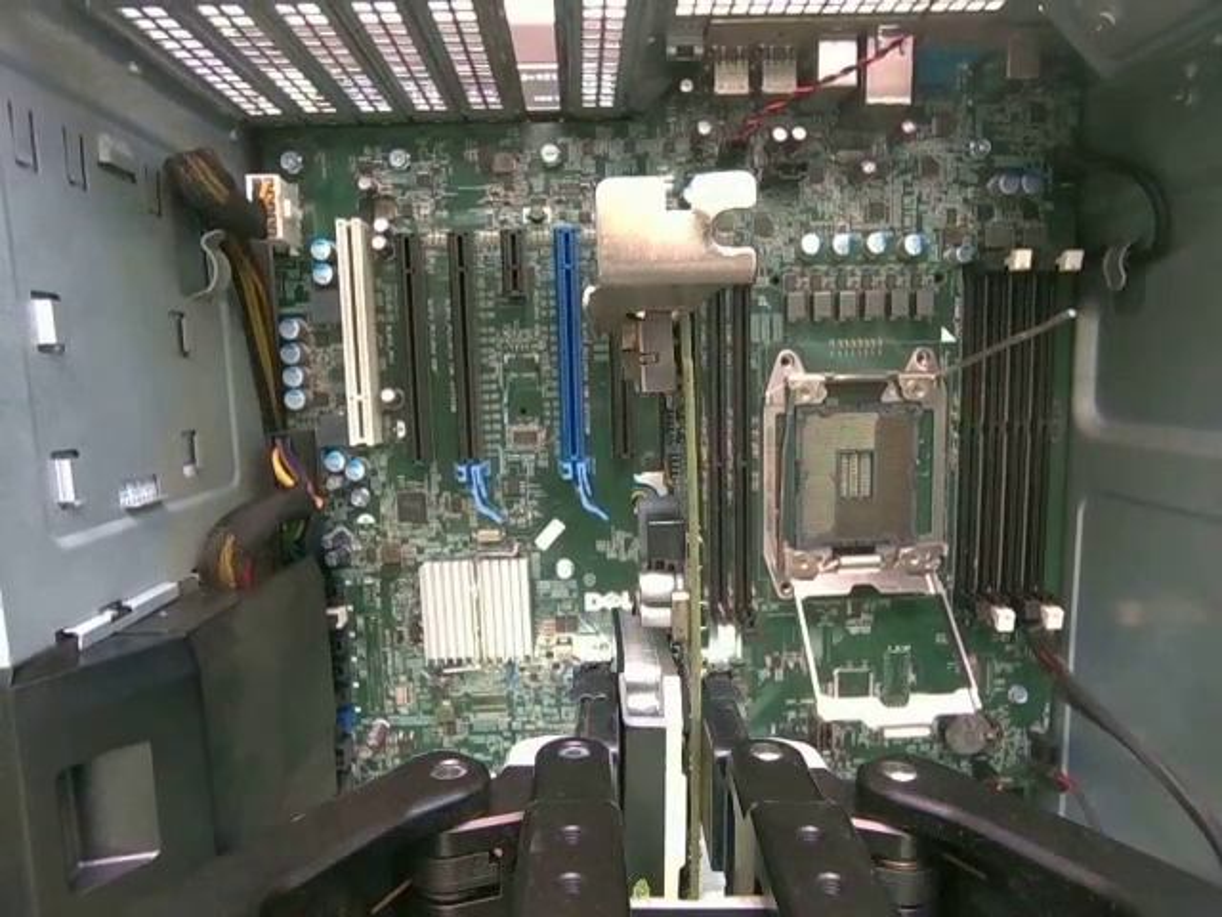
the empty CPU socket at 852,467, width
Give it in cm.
Roughly 7.7 centimeters.

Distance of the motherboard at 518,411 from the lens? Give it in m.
Estimated at 0.304 meters.

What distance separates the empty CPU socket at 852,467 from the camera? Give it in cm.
Somewhere near 30.9 centimeters.

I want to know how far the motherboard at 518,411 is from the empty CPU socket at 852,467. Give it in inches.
5.5 inches or so.

